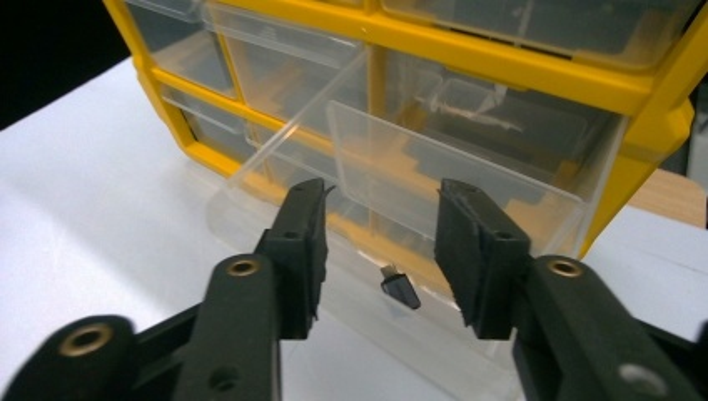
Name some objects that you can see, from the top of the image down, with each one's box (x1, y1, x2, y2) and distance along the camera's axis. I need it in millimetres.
1. yellow drawer cabinet: [105, 0, 708, 398]; 230 mm
2. clear plastic drawer: [125, 0, 237, 99]; 284 mm
3. clear plastic drawer: [209, 3, 362, 120]; 237 mm
4. clear plastic drawer: [162, 87, 274, 162]; 363 mm

